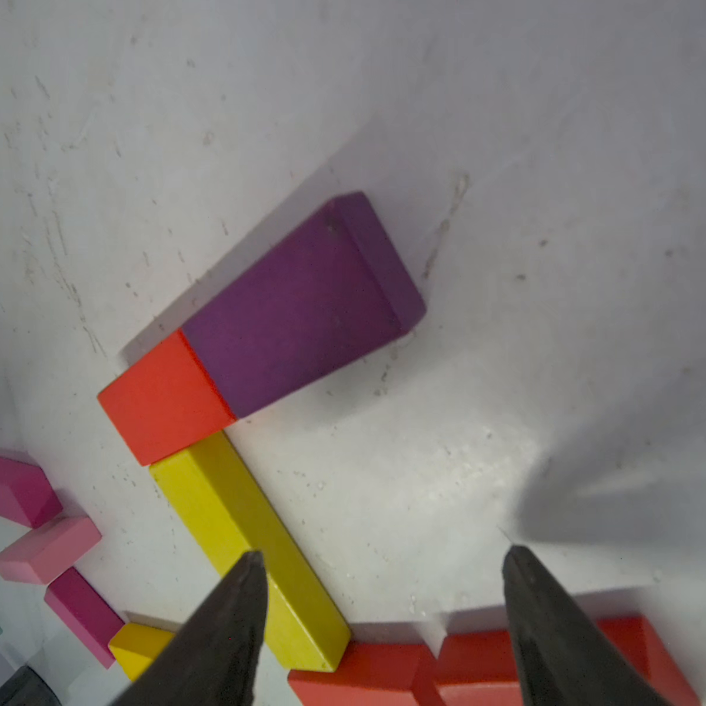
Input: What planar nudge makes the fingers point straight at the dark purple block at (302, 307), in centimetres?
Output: left: 1.8 cm, up: 5.6 cm
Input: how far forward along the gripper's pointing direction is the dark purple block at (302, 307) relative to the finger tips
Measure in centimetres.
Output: 1.8 cm
